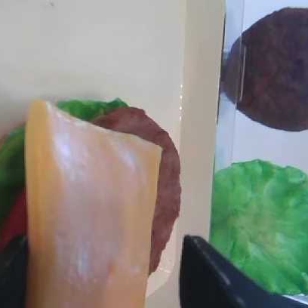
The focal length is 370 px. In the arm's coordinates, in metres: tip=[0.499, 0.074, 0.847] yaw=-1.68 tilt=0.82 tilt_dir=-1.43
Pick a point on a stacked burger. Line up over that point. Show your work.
Stacked burger: at (165, 185)
Where the gripper would land: (101, 246)
Offset right in the image: about 0.069 m
Offset up in the image: about 0.005 m
Image right, in the arm's axes = (cos(yaw), sin(yaw)) = (cos(-1.68), sin(-1.68)) = (-0.109, -0.994)
Image up, in the arm's axes = (-sin(yaw), cos(yaw)) = (0.994, -0.109)
Move = offset right * image right + offset up * image up = 0.069 * (-0.109, -0.994) + 0.005 * (0.994, -0.109) = (-0.003, -0.069) m
Goal = tip + move = (0.499, 0.074) + (-0.003, -0.069) = (0.496, 0.005) m
Distance to move = sqrt((-0.003)^2 + (-0.069)^2) = 0.069 m
Lined up before the move (within 0.02 m)? 0.069 >= 0.02, so no
